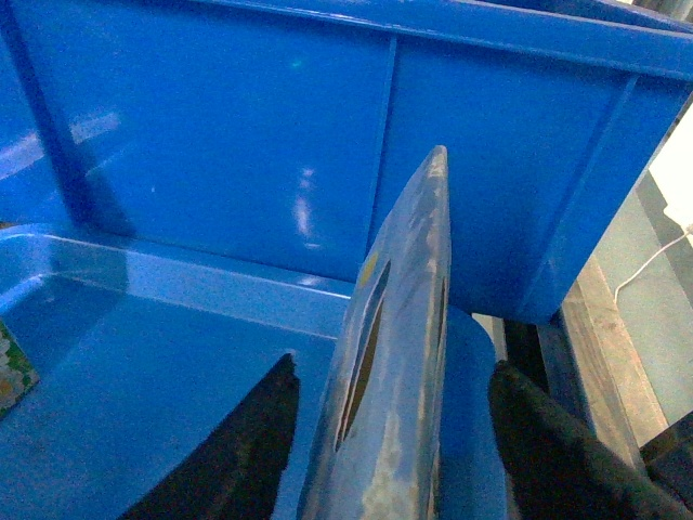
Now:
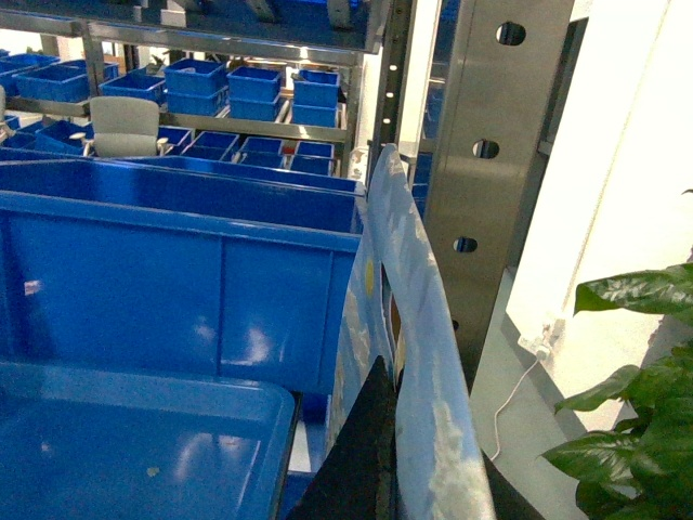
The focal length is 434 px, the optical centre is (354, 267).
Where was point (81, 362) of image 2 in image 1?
[167, 245]
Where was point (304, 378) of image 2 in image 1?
[503, 300]
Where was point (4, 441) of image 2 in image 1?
[78, 360]
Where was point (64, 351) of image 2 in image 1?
[141, 228]
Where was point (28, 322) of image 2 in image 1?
[85, 183]
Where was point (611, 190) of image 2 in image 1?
out of view
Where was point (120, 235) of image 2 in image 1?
[204, 31]
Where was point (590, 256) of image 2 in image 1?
out of view
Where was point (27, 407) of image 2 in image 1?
[104, 305]
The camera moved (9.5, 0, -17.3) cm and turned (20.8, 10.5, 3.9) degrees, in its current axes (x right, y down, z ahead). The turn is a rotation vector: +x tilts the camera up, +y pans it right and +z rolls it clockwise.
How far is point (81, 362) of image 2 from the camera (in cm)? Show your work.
Same point in image 1: (167, 245)
Lens distortion: small
Corrected for the turn = (167, 245) rotated by (-20.8, -10.5, -3.9) degrees = (52, 433)
Parallax in y = 433 - 362 = 71 px
Pixels from centre = 433 - 267 = 166 px
Depth = (focal length · move down - pixels from centre · move ahead) / parallax = (434 · 0 - 166 · (-17.3)) / 71 = (0 - (-2871.8)) / 71 = 2871.8 / 71 = 40.4 cm
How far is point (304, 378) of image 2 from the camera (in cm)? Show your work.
Same point in image 1: (503, 300)
Lens distortion: small
Corrected for the turn = (503, 300) rotated by (-20.8, -10.5, -3.9) degrees = (435, 457)
Parallax in x = 435 - 304 = 131 px
Pixels from centre = 435 - 354 = 81 px
Depth = (focal length · move right - pixels from centre · move ahead) / parallax = (434 · 9.5 - 81 · (-17.3)) / 131 = (4123 - (-1401.3)) / 131 = 5524.3 / 131 = 42.2 cm
